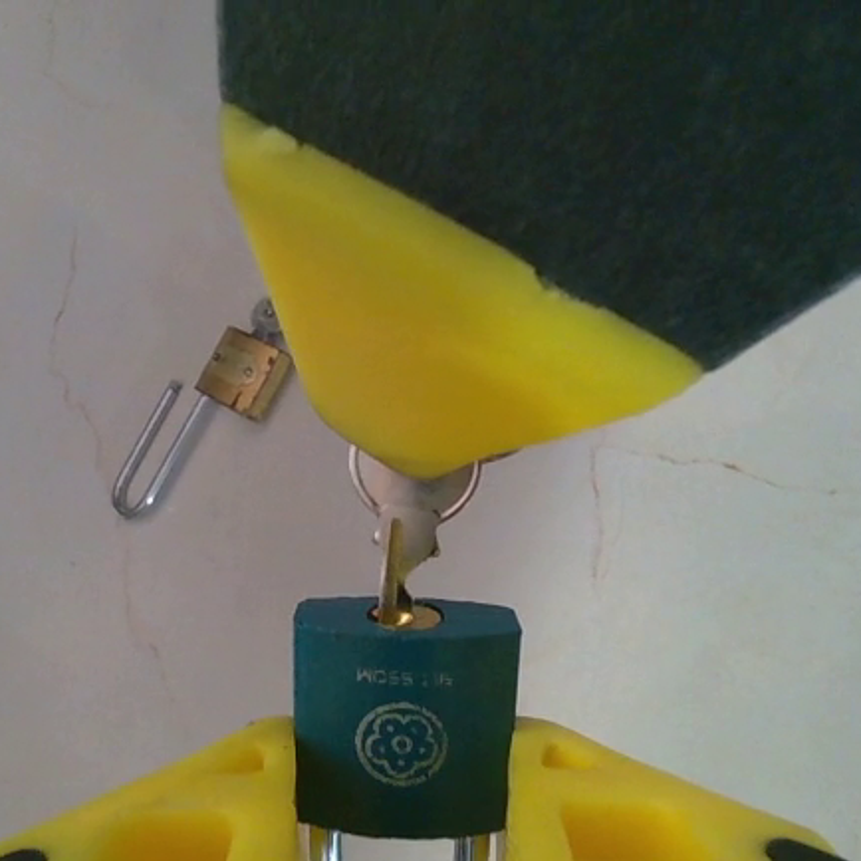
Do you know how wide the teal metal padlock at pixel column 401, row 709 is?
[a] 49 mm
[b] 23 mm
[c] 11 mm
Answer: b
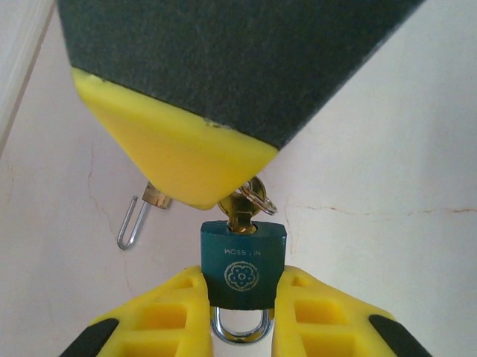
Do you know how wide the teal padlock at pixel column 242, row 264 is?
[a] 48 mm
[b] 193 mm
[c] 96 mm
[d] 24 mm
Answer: d
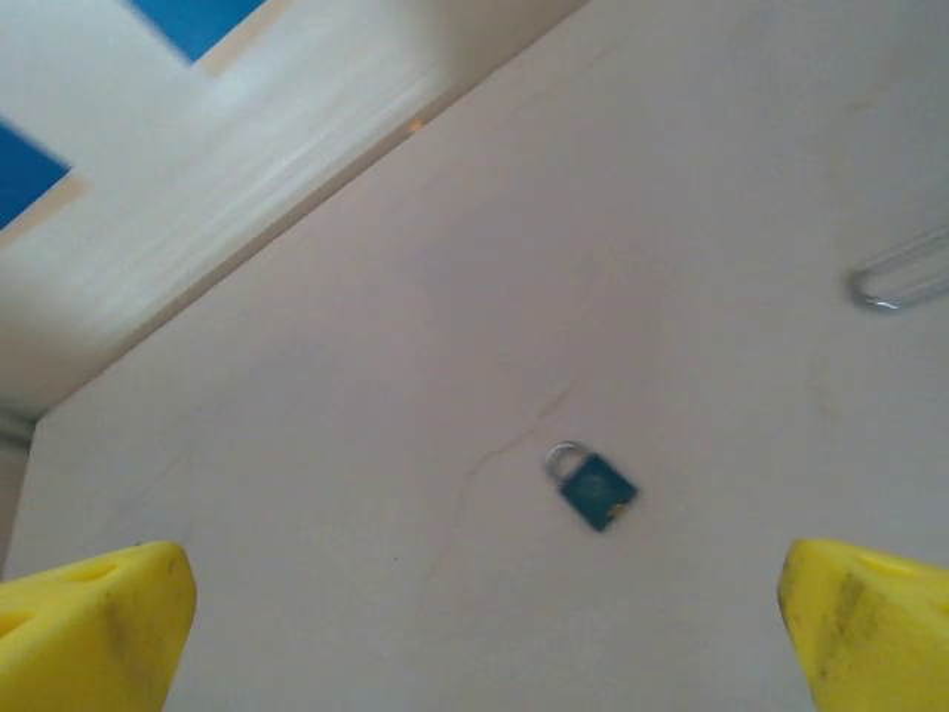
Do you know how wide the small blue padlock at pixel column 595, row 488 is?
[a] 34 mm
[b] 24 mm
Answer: b
